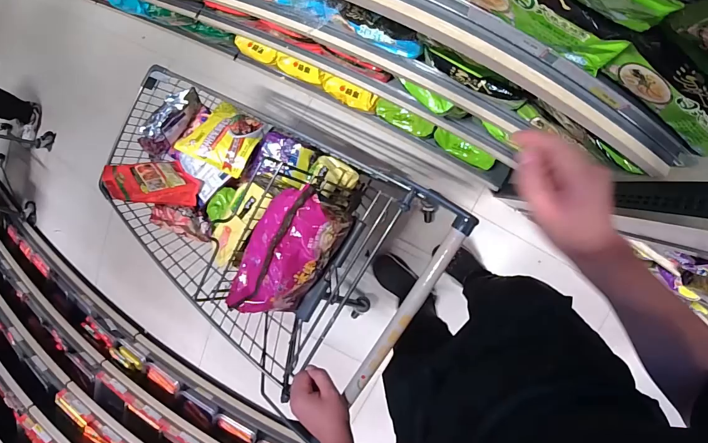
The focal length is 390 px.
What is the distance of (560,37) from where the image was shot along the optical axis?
0.998 feet

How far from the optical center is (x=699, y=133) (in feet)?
0.94

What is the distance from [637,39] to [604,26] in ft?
0.15

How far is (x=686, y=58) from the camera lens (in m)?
0.23

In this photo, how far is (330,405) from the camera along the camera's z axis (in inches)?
22.35

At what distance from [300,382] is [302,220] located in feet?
0.91

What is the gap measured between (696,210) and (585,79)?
0.20m

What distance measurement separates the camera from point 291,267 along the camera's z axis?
2.291 feet

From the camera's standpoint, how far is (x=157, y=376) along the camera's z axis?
4.805 feet

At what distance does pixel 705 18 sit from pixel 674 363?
1.164 feet

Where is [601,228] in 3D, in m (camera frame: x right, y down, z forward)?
(0.233, 0.005, 0.312)

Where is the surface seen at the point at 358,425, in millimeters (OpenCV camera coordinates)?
(-7, 880, 1516)

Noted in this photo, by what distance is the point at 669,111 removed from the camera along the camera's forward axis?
0.30 metres

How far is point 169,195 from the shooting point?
889 millimetres

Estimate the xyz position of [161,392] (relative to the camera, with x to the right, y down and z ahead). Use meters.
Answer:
(-0.874, 0.716, 1.415)

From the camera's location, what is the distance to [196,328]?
159.7 centimetres
